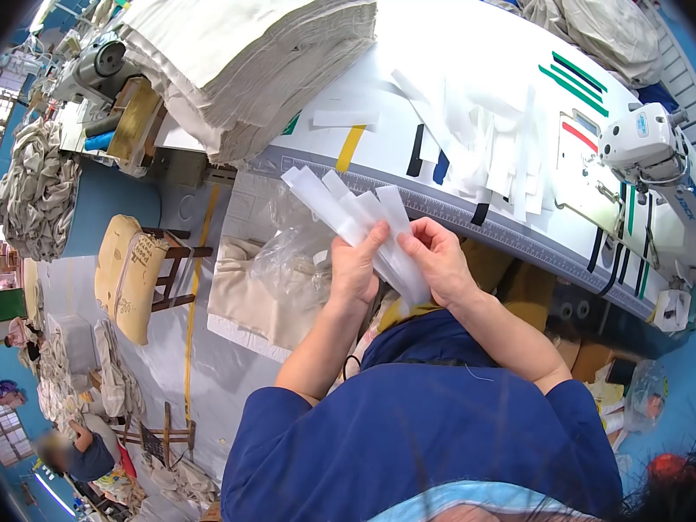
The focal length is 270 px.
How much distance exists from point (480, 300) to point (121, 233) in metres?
1.031

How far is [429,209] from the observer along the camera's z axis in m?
0.359

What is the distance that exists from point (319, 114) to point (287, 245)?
0.240 meters

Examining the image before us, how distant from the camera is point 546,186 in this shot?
0.978 feet

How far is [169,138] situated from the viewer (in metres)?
0.406

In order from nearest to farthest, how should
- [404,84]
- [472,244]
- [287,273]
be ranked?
[404,84], [472,244], [287,273]

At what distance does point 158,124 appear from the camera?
0.404m

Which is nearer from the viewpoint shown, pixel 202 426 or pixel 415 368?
pixel 415 368

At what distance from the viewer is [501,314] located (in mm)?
290

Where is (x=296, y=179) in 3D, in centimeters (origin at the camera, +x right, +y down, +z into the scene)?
(-5.6, -8.9, 27.8)

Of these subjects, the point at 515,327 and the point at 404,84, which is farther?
the point at 404,84

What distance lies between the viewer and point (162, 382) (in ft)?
3.975

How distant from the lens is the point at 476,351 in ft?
1.152

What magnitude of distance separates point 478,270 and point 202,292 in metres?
1.195

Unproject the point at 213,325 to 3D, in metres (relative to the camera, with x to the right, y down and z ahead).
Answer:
(-0.446, 0.212, 0.791)

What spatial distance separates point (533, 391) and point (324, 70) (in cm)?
49.7

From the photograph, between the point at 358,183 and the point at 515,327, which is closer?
the point at 515,327

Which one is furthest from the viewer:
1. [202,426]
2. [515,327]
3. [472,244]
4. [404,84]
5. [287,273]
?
[202,426]

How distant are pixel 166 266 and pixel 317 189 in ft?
3.928

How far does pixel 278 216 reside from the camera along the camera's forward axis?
701 millimetres

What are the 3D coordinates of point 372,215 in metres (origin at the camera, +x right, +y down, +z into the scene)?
(0.030, -0.056, 0.324)

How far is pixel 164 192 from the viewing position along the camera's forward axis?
120.0 centimetres

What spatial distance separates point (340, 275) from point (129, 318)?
34.72 inches
